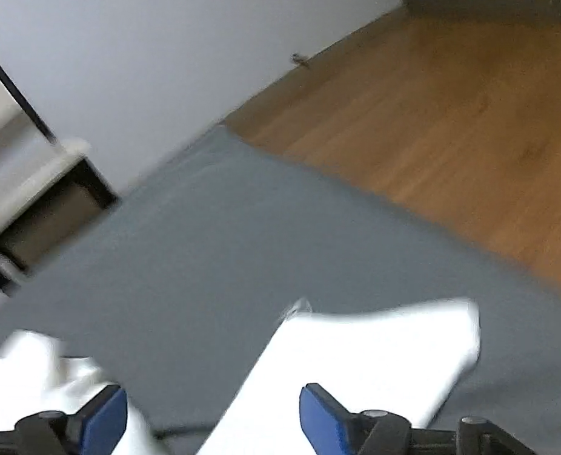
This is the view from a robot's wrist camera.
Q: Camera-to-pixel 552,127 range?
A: about 0.93 metres
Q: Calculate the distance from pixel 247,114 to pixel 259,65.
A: about 0.20 metres
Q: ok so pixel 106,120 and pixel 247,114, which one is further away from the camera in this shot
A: pixel 247,114
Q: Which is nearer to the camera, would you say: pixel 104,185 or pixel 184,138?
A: pixel 104,185
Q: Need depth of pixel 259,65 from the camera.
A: about 1.64 metres
